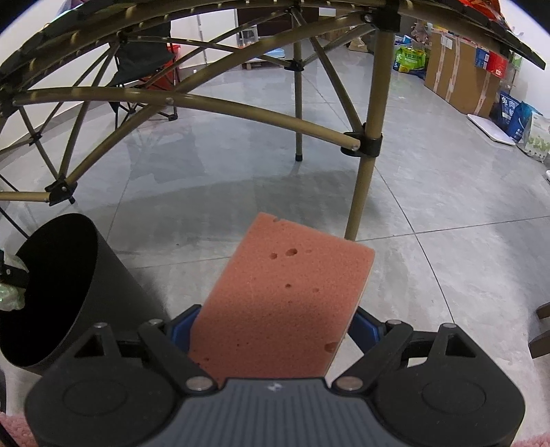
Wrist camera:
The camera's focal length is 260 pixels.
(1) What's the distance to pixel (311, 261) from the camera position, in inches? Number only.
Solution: 4.6
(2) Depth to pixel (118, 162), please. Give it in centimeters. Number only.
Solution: 82.8
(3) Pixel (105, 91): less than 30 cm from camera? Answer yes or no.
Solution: Yes
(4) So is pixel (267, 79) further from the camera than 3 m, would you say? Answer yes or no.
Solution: No
